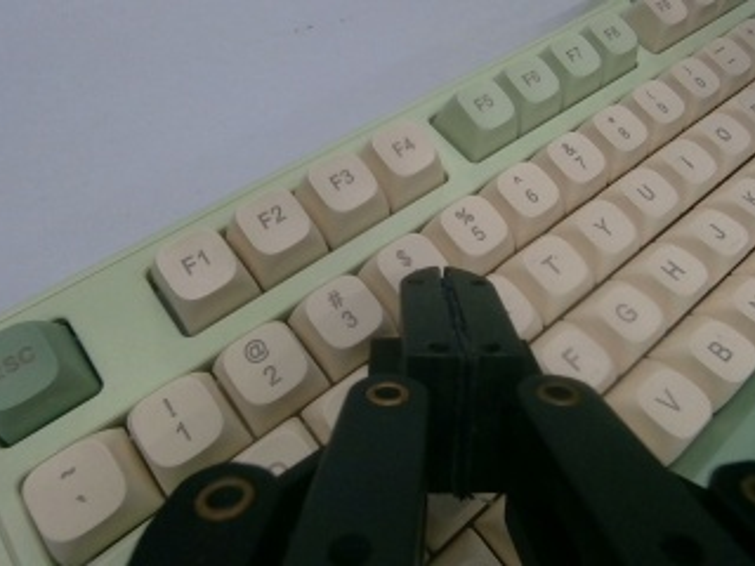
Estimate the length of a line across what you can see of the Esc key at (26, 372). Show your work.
Physical span ≈ 1.9 cm
Edge pixels: (3, 331), (53, 419)
Span in pixels = √((53 - 3)² + (419 - 331)²) = 101 px
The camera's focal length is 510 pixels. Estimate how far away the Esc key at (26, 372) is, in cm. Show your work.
Distance from the camera = focal length · physical span / span in pixels = 510 · 1.9 / 101 = 9.6 cm
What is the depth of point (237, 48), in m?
0.205
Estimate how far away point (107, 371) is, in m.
0.104
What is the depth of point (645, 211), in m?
0.131
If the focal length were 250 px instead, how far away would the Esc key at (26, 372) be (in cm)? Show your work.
Distance from the camera = focal length · physical span / span in pixels = 250 · 1.9 / 101 = 4.7 cm
